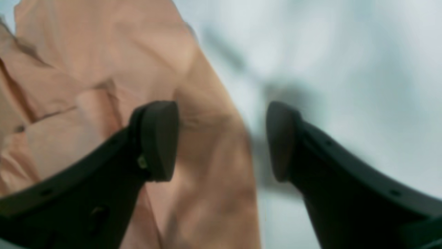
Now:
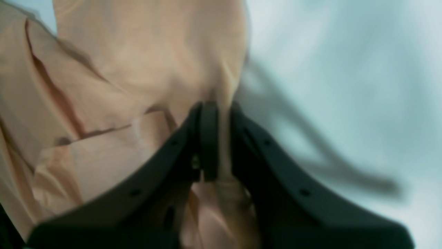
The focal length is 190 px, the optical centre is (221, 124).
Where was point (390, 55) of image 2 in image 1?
[283, 43]
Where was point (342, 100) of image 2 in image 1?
[254, 79]
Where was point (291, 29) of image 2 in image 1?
[215, 25]
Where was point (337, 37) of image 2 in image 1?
[248, 31]
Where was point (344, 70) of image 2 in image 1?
[254, 55]
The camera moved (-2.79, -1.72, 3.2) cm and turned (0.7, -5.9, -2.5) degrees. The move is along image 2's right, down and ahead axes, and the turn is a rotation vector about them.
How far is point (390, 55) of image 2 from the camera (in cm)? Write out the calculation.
In image 1: (283, 43)
Lens distortion: small
Without the rotation = (283, 43) rotated by (-0.7, 5.9, 2.5) degrees = (309, 46)
Parallax in x = 309 - 390 = -81 px
Pixels from centre = 309 - 221 = 88 px
Depth = (focal length * move right - pixels from centre * move ahead) / parallax = (190 * (-2.79) - 88 * 3.2) / (-81) = (-530.1 - 281.6) / (-81) = -811.7 / (-81) = 10.0 cm
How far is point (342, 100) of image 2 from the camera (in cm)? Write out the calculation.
In image 1: (254, 79)
Lens distortion: small
Without the rotation = (254, 79) rotated by (-0.7, 5.9, 2.5) degrees = (276, 82)
Parallax in x = 276 - 342 = -66 px
Pixels from centre = 276 - 221 = 55 px
Depth = (focal length * move right - pixels from centre * move ahead) / parallax = (190 * (-2.79) - 55 * 3.2) / (-66) = (-530.1 - 176) / (-66) = -706.1 / (-66) = 10.7 cm
